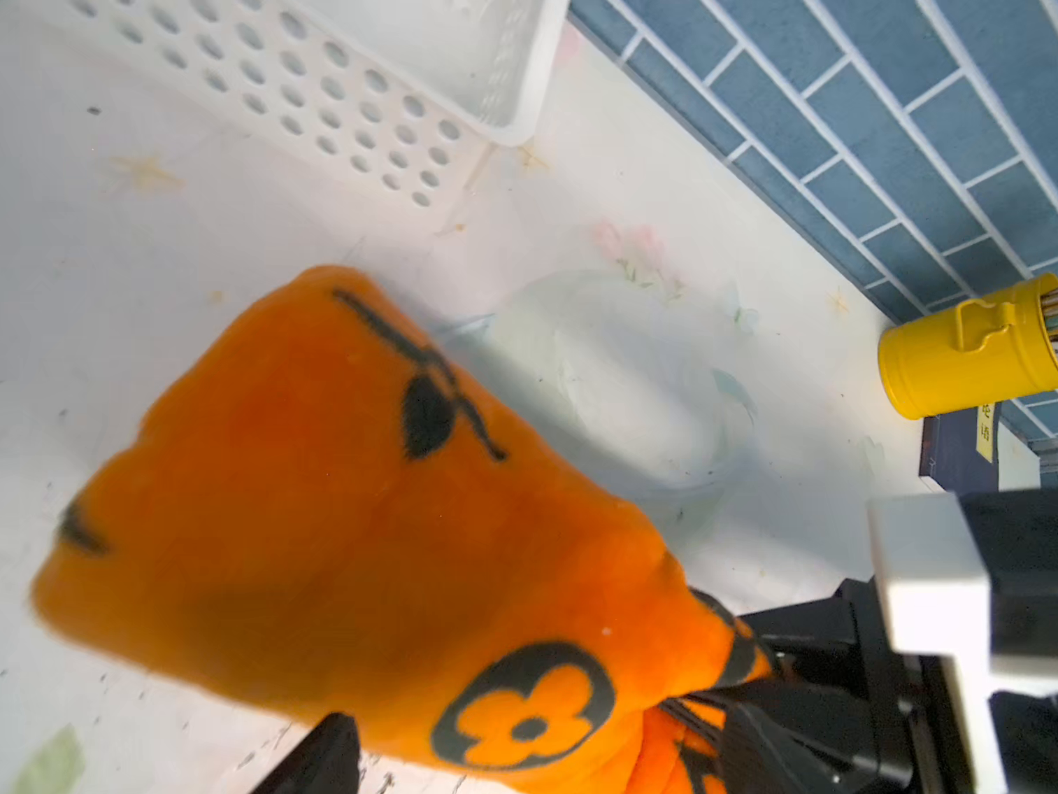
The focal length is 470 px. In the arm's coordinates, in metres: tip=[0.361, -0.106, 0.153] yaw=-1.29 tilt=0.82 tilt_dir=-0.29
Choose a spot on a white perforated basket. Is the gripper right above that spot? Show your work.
White perforated basket: at (246, 57)
Where the gripper would land: (390, 611)
Error right in the image ≈ -0.076 m
Error up in the image ≈ 0.200 m
Image right, in the arm's axes = (cos(yaw), sin(yaw)) = (cos(-1.29), sin(-1.29)) = (0.277, -0.961)
Image up, in the arm's axes = (-sin(yaw), cos(yaw)) = (0.961, 0.277)
Move = error right * image right + error up * image up = -0.076 * (0.277, -0.961) + 0.200 * (0.961, 0.277) = (0.171, 0.128) m
New position = tip + move = (0.361, -0.106) + (0.171, 0.128) = (0.532, 0.022) m
Distance to move = sqrt(0.171^2 + 0.128^2) = 0.214 m
Lined up (within 0.02 m)? 0.214 >= 0.02, so no
